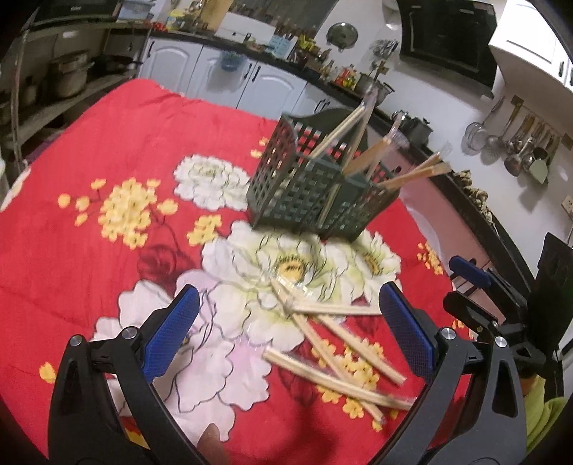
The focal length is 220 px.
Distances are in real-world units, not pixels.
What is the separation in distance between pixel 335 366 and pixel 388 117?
57.17 inches

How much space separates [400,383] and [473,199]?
0.868m

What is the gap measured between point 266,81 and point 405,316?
5.562 ft

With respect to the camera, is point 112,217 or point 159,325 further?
point 112,217

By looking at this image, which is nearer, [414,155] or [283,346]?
[283,346]

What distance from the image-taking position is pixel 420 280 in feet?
1.166

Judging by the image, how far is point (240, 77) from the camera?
1286 millimetres

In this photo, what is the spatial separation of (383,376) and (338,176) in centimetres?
23.1

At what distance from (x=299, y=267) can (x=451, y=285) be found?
1.359ft

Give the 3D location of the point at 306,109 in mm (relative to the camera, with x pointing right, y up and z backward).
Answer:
(138, 813, -1365)

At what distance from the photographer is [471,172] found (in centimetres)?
82.0

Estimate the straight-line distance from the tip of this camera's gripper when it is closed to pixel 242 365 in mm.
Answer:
80

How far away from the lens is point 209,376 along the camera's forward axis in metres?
0.126

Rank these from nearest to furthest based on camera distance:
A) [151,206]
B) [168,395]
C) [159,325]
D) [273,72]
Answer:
[159,325]
[168,395]
[151,206]
[273,72]

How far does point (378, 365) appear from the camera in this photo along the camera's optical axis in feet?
0.623

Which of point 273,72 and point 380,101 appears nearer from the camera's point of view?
point 380,101

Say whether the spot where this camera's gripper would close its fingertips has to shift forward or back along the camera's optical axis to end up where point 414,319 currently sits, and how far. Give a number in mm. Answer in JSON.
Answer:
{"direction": "back", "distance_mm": 53}

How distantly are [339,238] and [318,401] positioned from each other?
22.9 cm

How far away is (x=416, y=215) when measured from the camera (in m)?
0.578

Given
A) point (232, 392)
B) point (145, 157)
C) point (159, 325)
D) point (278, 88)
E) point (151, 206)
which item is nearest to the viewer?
point (159, 325)

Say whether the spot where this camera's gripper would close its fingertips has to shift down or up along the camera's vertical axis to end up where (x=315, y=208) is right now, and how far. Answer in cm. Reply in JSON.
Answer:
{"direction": "up", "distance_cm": 5.9}

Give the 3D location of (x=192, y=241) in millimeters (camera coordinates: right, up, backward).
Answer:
(-92, -13, -203)

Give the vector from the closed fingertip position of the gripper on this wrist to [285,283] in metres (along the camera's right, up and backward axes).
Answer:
(-0.001, -0.023, -0.091)

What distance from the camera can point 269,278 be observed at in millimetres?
219

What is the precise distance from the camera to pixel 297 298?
0.213 m

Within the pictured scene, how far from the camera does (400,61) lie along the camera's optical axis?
125.9 centimetres

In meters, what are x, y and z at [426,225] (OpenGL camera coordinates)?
(0.401, 0.007, -0.541)
